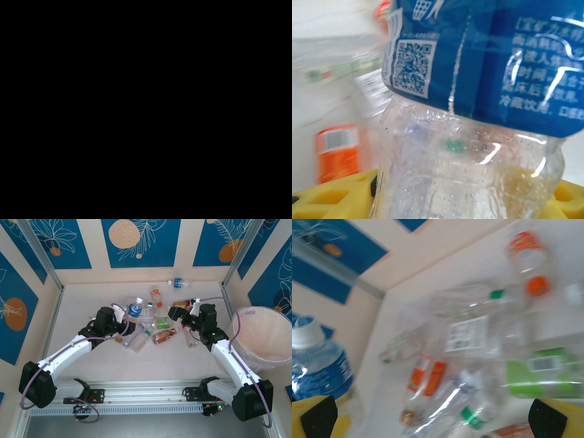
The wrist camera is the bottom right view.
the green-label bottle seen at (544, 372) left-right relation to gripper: right
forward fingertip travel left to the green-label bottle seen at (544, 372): 120 millimeters
